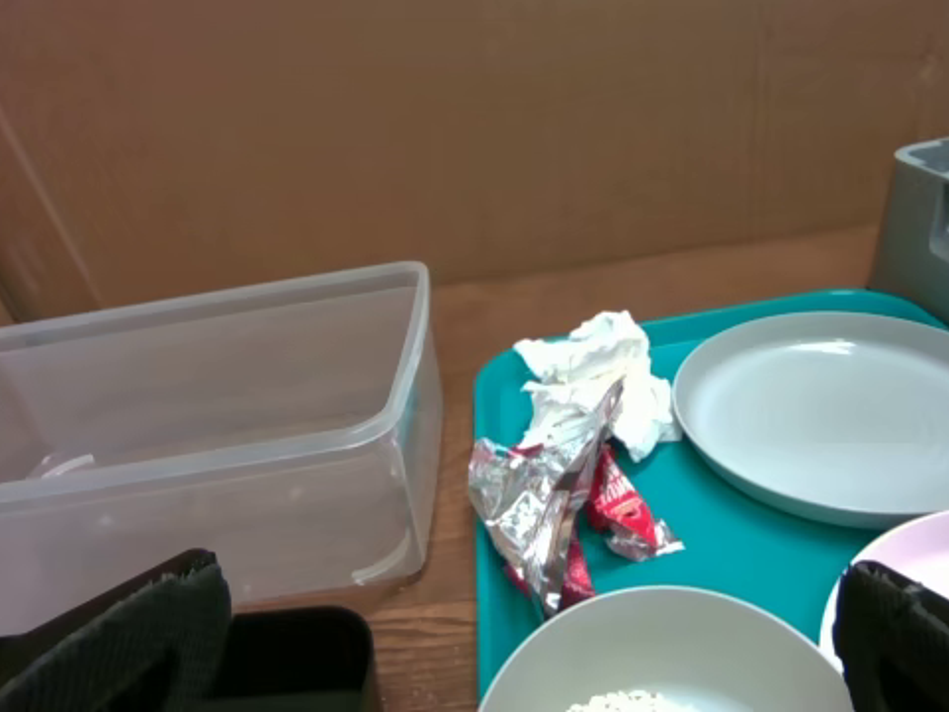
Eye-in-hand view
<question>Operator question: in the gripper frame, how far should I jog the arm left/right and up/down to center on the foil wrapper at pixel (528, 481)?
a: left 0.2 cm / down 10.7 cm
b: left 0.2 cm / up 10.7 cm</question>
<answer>a</answer>
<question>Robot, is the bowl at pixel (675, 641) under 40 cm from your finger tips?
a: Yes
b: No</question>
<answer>a</answer>
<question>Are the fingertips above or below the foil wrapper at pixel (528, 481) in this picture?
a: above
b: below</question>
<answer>b</answer>
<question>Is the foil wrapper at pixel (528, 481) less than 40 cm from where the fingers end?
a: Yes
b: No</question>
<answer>a</answer>
